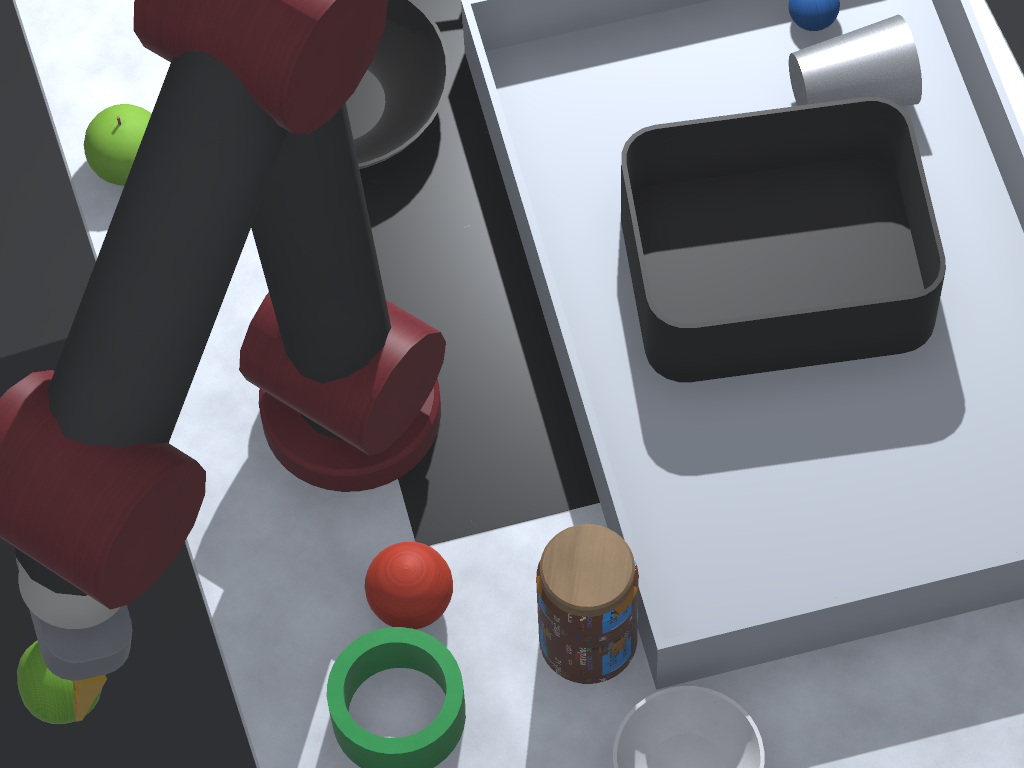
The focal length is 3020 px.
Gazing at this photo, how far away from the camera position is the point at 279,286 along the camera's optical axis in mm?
2125

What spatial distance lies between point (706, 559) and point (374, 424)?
27.7 cm

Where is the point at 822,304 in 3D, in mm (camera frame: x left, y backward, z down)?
(-248, -2409, -64)

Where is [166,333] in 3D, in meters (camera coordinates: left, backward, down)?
(0.213, -1.857, -0.031)

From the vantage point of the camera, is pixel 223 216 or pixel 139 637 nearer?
pixel 223 216

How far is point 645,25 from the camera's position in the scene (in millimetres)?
2546

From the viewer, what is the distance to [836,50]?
2447 millimetres

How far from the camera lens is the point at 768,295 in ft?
7.920

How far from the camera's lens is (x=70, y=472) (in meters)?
1.851

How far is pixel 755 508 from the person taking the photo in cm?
232.7

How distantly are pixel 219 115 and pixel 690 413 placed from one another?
647 mm

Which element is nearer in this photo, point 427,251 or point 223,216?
point 223,216

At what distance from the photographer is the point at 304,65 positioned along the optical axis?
182.0cm

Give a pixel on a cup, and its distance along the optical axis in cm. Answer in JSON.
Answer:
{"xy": [860, 66], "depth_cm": 244.1}

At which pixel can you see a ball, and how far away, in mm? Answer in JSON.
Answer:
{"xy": [408, 585], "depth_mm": 2239}

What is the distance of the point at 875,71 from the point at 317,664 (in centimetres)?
66.1

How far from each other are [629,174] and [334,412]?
1.122 feet

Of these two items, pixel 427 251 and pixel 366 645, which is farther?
pixel 427 251

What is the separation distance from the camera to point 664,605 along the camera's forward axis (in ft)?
7.515
